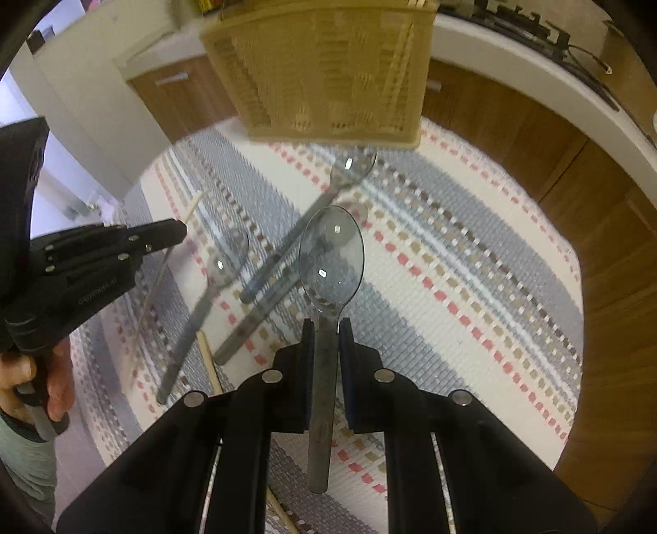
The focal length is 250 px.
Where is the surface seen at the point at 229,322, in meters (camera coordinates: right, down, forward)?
(-0.076, 0.043, 0.182)

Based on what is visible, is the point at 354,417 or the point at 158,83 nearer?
the point at 354,417

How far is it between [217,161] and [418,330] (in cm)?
26.3

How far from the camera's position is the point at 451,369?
0.148m

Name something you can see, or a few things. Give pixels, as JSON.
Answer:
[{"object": "clear grey plastic spoon", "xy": [331, 255]}]

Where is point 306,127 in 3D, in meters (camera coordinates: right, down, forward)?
(-0.020, -0.135, 0.217)

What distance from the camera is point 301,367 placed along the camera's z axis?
0.085 meters

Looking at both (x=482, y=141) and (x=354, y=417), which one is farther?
(x=482, y=141)

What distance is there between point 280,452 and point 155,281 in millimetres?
189

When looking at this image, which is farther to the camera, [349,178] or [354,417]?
[349,178]

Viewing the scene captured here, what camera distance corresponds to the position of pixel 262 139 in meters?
0.243

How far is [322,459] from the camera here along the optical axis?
4.45 inches

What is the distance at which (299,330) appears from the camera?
0.173m

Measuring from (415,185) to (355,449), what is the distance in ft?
0.695

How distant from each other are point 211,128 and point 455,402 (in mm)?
367

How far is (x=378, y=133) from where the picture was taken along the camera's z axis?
20.8 centimetres

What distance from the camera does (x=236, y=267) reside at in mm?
197

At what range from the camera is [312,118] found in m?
0.204
